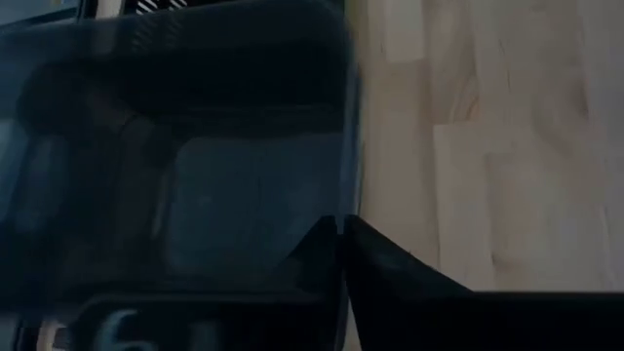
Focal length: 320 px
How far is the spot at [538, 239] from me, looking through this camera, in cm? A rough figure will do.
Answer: About 29 centimeters
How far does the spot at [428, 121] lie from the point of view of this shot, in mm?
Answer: About 333 millimeters
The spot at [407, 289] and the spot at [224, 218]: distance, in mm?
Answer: About 165 millimeters
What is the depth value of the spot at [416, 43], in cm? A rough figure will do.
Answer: About 35 centimeters
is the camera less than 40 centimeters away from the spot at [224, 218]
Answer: Yes
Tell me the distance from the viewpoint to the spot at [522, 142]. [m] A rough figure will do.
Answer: About 0.30 meters
